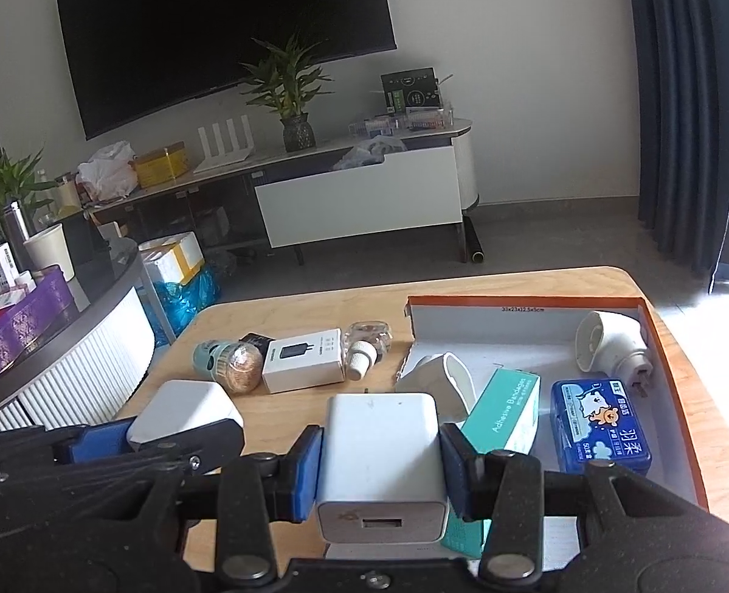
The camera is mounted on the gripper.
Prompt: How far off is the squarer white USB charger block seen at (x=383, y=459) from the shallow orange-rimmed cardboard box lid seen at (x=672, y=423)? Give it in meters.
Response: 0.24 m

Prompt: Measure the point at (x=103, y=96) to the point at (x=544, y=39), straight line. Give it in meters.
Response: 1.74 m

Prompt: Which of the squarer white USB charger block seen at (x=383, y=459) and the shallow orange-rimmed cardboard box lid seen at (x=672, y=423) is at the front, depth-wise?
Response: the squarer white USB charger block

Prompt: am i right that the point at (x=231, y=67) is further from camera than the blue tissue pack seen at (x=600, y=426)
Response: yep

Prompt: How much distance separates the camera from the point at (x=103, y=96)? Give it in meters.
Response: 1.56 m

Prompt: I want to know how far the point at (x=723, y=296) is from the camera. Give it in meters.
Response: 1.00 m

Prompt: Quick one: depth of the point at (x=334, y=183)? Give it in meters.
Response: 1.26 m

